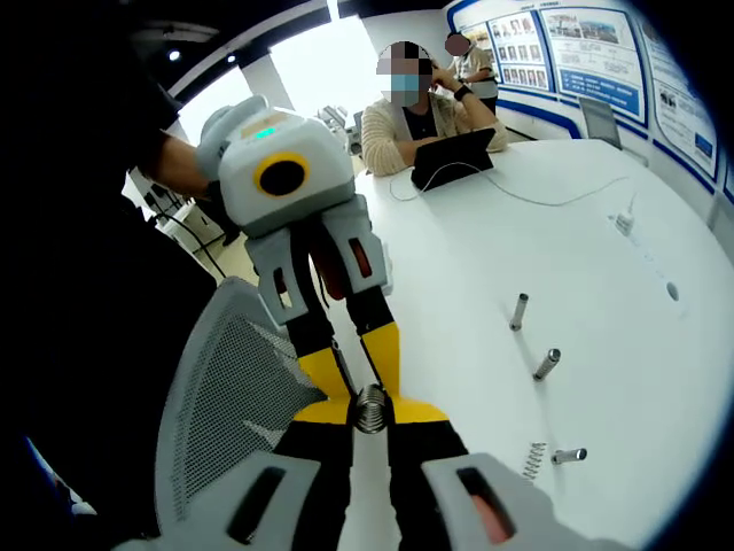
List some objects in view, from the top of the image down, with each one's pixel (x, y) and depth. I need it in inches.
black tablet: [440, 162], 19.5 in
metal pin: [515, 324], 9.8 in
metal pin: [553, 356], 6.6 in
gray mesh chair: [239, 382], 9.3 in

